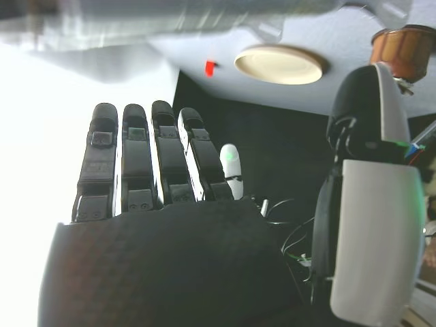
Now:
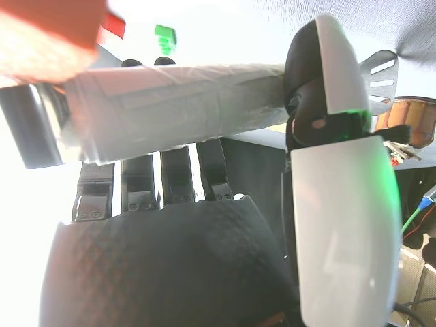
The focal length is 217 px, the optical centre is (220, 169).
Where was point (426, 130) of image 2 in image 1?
[420, 63]
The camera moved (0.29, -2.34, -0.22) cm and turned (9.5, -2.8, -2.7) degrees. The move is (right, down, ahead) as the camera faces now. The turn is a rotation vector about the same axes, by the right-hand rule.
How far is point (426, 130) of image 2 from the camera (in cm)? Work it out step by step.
Match in image 1: (420, 63)
Lens distortion: too large to triangulate
Depth by eye ≈ 21.5 cm
